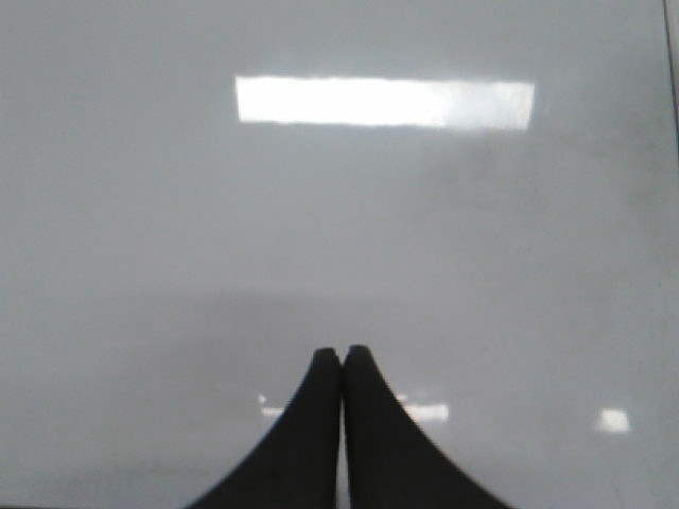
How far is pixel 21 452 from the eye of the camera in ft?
0.599

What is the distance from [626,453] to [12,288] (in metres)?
0.234

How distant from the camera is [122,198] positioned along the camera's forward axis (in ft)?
0.678

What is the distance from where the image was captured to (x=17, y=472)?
0.181 metres

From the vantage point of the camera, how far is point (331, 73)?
8.78 inches

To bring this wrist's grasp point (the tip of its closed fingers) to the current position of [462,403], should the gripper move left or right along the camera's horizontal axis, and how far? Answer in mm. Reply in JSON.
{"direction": "right", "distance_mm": 43}

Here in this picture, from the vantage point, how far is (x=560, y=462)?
188 millimetres

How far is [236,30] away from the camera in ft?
0.740

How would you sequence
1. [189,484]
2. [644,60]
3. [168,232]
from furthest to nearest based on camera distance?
[644,60] > [168,232] > [189,484]

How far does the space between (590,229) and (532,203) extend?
0.025 metres

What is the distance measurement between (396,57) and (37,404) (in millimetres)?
195

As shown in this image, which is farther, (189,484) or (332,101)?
(332,101)

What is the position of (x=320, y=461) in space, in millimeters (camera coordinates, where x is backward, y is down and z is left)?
(-71, 30, 3)

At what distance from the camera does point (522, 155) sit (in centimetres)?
21.7

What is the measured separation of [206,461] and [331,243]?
0.299ft

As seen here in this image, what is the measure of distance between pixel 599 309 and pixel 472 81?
10.7cm

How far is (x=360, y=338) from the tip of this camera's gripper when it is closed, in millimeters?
80

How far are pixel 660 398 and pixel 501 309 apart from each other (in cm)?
6.6

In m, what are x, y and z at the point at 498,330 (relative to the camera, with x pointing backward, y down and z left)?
(-0.200, 0.033, -0.059)

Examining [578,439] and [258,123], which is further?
[258,123]

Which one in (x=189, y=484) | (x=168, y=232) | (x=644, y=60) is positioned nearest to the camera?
(x=189, y=484)

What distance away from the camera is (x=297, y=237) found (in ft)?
0.675

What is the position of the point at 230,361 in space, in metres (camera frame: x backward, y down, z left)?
(-0.193, 0.044, 0.042)

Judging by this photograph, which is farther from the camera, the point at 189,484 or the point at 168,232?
the point at 168,232

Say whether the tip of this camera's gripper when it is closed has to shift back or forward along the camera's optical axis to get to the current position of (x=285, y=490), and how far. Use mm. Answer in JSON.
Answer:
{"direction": "back", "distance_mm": 53}

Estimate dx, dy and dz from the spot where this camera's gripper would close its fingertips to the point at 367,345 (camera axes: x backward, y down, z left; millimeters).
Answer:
(-80, 7, -8)

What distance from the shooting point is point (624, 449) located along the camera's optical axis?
19.0cm
